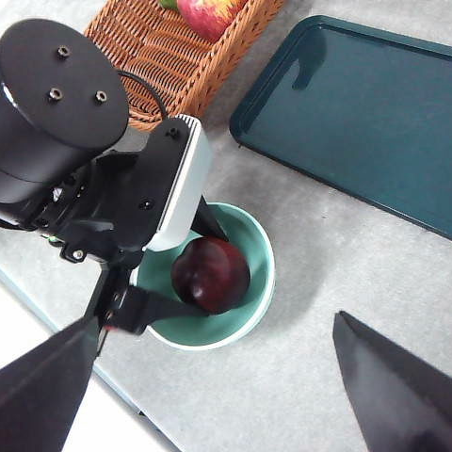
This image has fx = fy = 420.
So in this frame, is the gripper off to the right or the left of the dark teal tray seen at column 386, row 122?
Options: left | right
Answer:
left
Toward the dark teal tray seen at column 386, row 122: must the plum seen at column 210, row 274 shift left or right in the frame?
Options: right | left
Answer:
right
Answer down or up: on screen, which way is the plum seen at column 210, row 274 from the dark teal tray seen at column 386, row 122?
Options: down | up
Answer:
down
